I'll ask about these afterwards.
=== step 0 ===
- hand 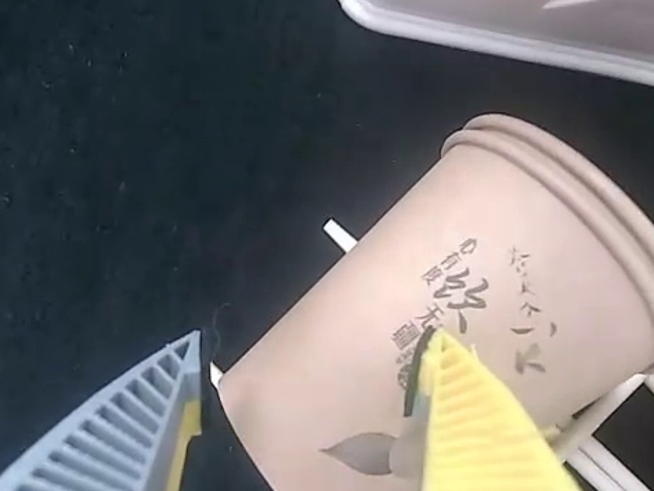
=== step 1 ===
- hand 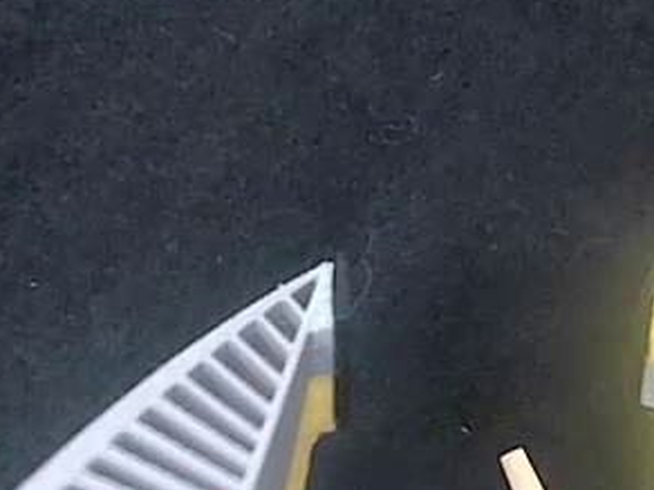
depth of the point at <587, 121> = 16.7cm
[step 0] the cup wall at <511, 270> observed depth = 13.5cm
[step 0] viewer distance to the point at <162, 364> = 11.7cm
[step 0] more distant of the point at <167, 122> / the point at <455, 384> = the point at <167, 122>
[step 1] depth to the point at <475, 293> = 16.2cm
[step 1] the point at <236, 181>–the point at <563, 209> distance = 5.3cm
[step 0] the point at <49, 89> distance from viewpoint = 18.1cm
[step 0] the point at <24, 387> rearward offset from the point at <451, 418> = 7.1cm
